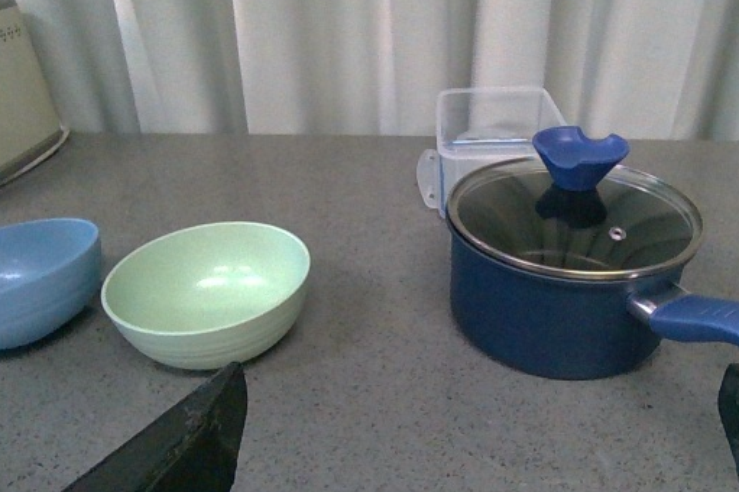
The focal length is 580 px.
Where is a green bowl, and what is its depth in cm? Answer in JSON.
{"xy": [207, 295], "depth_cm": 43.3}
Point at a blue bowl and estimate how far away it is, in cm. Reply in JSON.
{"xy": [20, 291], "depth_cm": 34.8}
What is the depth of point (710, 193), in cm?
61.8
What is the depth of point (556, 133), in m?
0.385
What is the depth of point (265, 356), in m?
0.393
